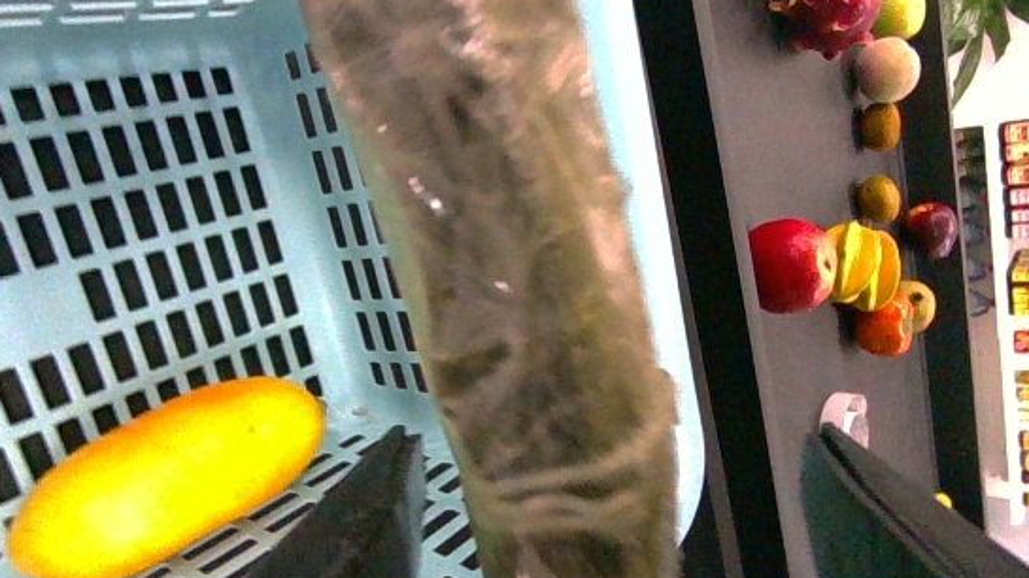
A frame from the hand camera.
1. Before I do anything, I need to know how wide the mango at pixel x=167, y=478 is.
About 5.6 cm
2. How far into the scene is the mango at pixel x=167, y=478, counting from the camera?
About 28.8 cm
